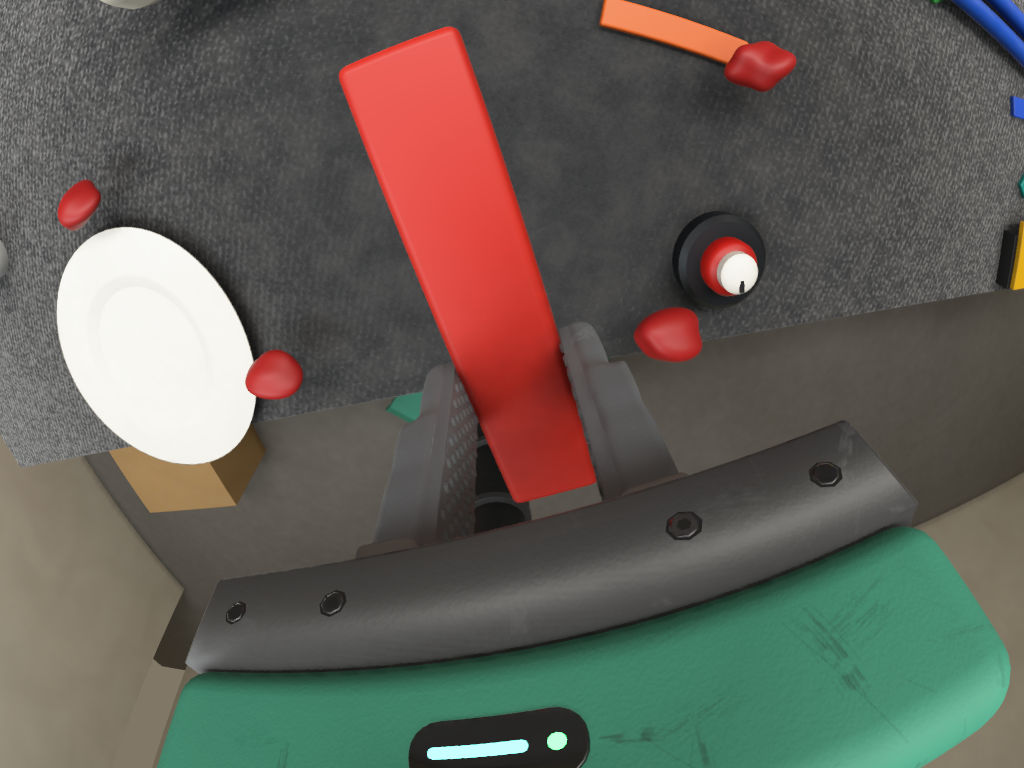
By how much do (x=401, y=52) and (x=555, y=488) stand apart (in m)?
0.142

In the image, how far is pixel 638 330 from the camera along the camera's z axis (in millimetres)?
449

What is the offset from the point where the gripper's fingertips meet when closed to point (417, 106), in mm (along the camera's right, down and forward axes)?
(-24, -62, -50)

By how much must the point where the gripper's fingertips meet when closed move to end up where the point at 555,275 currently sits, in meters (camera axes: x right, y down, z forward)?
(0.043, -0.107, 0.336)

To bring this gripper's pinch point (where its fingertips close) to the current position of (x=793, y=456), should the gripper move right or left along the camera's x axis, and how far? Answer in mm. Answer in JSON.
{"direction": "right", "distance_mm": 38}

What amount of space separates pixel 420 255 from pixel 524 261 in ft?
0.090

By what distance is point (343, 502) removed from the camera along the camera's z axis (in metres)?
1.780

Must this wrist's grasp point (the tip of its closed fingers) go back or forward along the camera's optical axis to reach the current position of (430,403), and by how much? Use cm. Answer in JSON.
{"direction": "back", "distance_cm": 2.2}

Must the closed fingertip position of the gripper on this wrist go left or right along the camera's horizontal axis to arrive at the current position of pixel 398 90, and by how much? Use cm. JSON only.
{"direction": "left", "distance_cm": 2.8}

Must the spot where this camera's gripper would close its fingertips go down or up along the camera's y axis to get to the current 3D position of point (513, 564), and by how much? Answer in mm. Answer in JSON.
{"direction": "down", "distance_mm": 28}

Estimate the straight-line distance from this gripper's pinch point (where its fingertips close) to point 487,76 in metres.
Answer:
0.364

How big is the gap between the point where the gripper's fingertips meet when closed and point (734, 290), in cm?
36.6

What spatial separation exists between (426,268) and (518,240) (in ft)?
0.083

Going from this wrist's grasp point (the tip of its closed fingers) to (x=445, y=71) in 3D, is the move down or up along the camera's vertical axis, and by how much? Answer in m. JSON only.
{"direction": "up", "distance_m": 0.070}

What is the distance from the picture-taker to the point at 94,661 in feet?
4.430

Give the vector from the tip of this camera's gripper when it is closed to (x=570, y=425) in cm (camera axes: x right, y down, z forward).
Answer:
(1.7, 1.7, 0.0)

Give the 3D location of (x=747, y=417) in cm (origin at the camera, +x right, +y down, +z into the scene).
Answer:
(86.7, 12.3, 164.6)

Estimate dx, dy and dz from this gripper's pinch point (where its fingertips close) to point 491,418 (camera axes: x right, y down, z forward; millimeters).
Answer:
(-8, 15, -2)

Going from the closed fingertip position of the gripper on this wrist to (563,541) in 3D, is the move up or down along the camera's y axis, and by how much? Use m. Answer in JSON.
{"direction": "down", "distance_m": 0.025}

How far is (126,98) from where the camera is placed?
350mm
